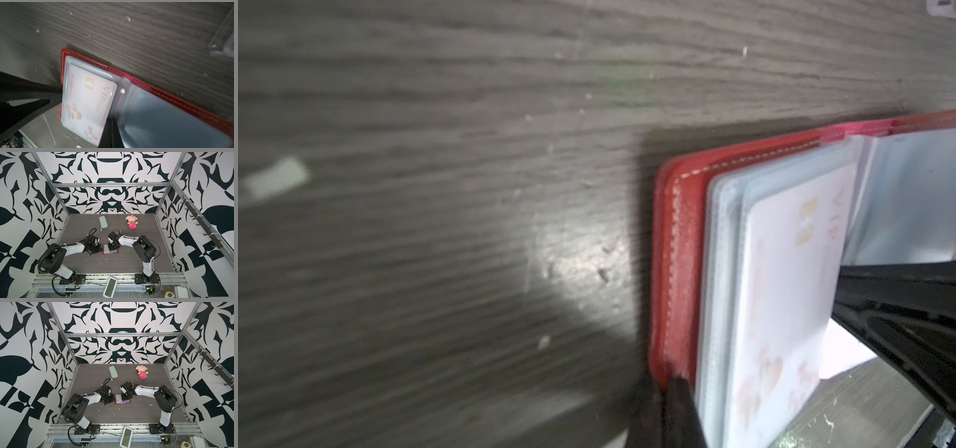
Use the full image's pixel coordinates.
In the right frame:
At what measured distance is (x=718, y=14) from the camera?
6.9cm

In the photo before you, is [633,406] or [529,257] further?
[633,406]

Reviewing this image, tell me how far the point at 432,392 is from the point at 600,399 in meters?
0.038

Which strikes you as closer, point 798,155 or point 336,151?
point 336,151

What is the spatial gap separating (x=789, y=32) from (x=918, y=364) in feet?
0.351

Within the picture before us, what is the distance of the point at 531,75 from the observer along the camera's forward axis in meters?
0.058

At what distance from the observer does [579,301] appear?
7.8 cm

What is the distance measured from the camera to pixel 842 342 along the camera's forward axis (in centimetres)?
13.0

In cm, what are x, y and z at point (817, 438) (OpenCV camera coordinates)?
(11.5, 10.5, 17.9)

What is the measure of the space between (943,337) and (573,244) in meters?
0.120

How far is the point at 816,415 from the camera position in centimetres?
16.9

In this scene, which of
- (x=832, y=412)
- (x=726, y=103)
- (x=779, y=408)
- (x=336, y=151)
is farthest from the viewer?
(x=832, y=412)

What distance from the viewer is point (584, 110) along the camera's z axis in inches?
2.52

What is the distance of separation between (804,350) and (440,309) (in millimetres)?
104

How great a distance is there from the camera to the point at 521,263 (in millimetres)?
69

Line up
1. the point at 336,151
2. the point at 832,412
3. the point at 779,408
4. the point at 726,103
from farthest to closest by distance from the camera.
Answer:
the point at 832,412, the point at 779,408, the point at 726,103, the point at 336,151

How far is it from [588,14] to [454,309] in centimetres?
5.1

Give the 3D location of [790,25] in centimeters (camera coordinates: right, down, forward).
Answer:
(4.7, -4.5, 7.8)

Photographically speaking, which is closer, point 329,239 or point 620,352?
point 329,239

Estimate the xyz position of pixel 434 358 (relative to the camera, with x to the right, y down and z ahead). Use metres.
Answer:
(-0.026, 0.021, 0.068)

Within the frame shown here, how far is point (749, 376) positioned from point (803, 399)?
0.137 feet

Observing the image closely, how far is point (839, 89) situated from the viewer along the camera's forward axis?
96 mm

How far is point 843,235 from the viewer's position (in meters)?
0.102
